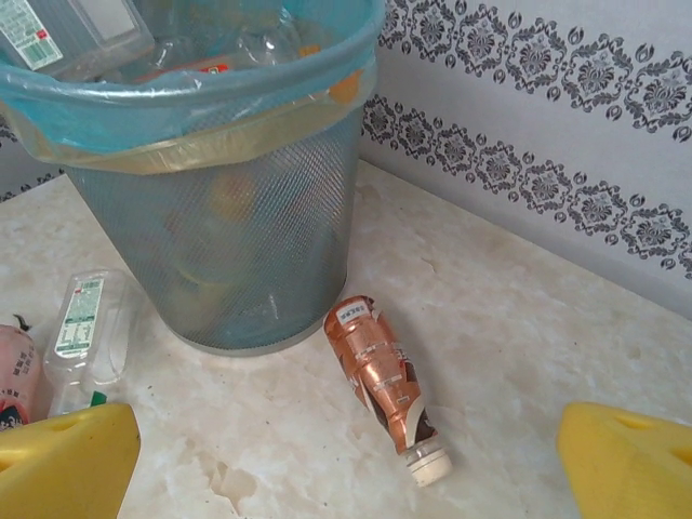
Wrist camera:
From where this photo was taken, how far away is the spot at <604, 238>?
19.1 in
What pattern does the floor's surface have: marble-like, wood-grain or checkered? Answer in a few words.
Marble-like
For the spot at <437, 303> and the brown bottle seen at <384, 378>, which is farther from the camera?
the spot at <437, 303>
I want to know how far the bin seen at <238, 216> is from the camera.
11.4 in
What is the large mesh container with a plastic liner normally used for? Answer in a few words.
Holding rubbish
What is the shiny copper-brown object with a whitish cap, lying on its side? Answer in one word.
Bottle
The spot at <426, 143> vs the spot at <241, 79>: is the first one nearer the camera? True or false?
false
